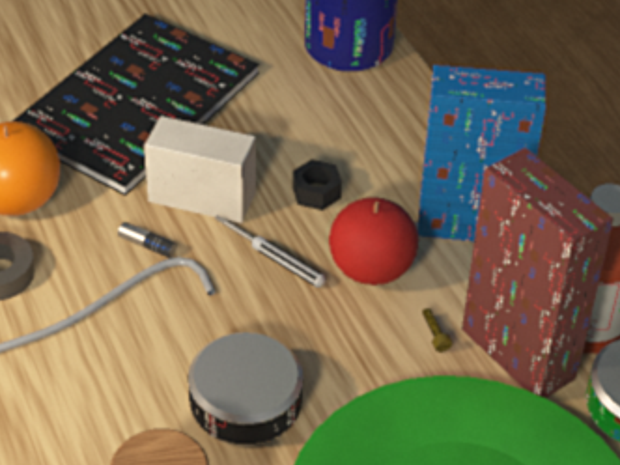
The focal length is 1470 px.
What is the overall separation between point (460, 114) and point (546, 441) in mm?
253

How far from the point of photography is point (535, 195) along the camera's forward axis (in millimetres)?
1028

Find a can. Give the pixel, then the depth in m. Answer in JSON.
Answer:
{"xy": [245, 389], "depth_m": 1.081}

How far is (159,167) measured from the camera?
4.027 ft

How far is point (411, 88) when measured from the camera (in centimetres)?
137.5

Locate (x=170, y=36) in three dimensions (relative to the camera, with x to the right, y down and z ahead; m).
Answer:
(-0.133, -0.188, 1.404)

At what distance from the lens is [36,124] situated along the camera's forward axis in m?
1.312

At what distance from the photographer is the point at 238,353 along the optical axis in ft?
3.622

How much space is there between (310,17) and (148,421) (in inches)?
17.54

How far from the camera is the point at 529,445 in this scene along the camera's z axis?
1.088m

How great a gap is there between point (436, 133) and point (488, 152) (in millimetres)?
45

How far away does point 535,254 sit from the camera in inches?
41.02

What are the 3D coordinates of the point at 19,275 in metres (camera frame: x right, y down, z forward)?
(-0.233, 0.035, 1.174)

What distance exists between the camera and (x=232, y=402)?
42.23 inches
